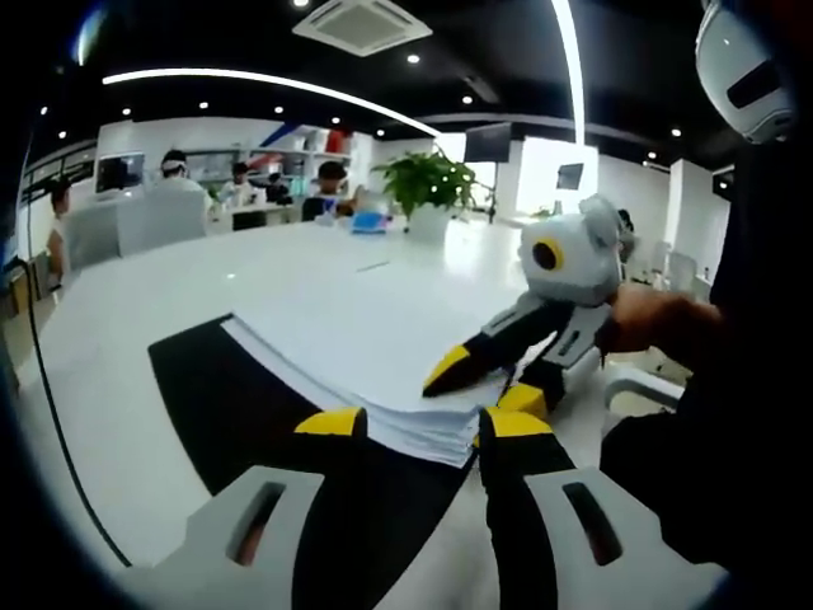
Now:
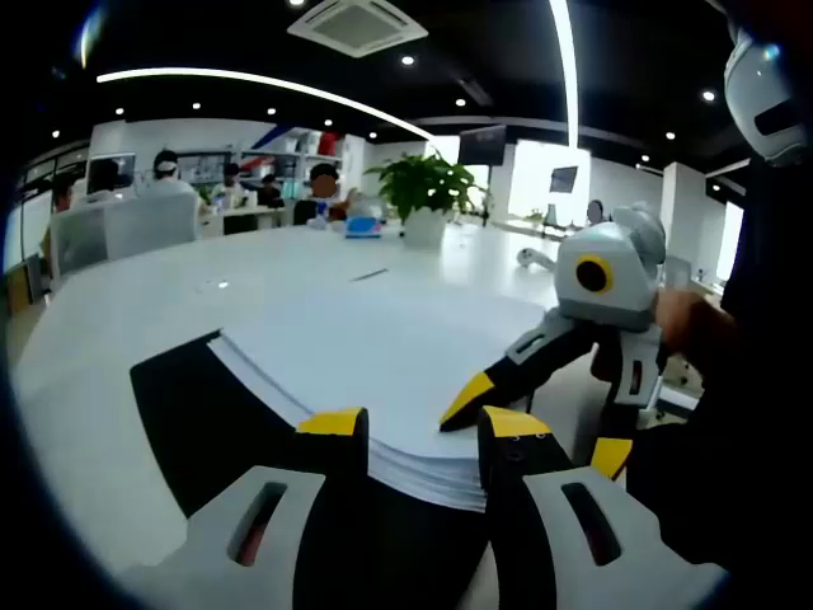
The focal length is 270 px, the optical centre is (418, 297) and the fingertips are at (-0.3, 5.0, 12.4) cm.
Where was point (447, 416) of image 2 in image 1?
[429, 382]
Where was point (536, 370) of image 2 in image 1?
[509, 344]
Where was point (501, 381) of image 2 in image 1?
[476, 352]
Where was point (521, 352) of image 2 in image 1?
[494, 327]
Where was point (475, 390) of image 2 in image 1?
[452, 359]
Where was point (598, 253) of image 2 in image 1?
[550, 235]
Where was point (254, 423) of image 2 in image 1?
[265, 390]
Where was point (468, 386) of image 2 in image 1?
[446, 357]
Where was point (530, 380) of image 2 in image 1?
[505, 354]
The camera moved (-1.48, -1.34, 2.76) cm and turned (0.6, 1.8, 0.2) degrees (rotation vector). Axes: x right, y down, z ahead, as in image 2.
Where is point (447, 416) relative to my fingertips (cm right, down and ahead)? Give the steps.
Same point in image 1: (429, 382)
Lens distortion: too large to triangulate
Depth by eye ≈ 17.2 cm
Right of the camera ≈ 2.0 cm
Down from the camera ≈ 8.2 cm
From the fingertips = (right, down, depth) - fingertips = (2.0, 8.2, 17.2) - (-0.3, 5.0, 12.4) = (2.3, 3.2, 4.8) cm
If I closed now, would that point be between the fingertips? no
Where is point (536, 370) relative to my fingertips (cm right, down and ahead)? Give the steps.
Same point in image 1: (509, 344)
Lens distortion: too large to triangulate
Depth by eye ≈ 17.8 cm
Right of the camera ≈ 8.6 cm
Down from the camera ≈ 5.3 cm
From the fingertips = (right, down, depth) - fingertips = (8.6, 5.3, 17.8) - (-0.3, 5.0, 12.4) = (8.9, 0.3, 5.4) cm
If I closed now, would that point be between the fingertips? no
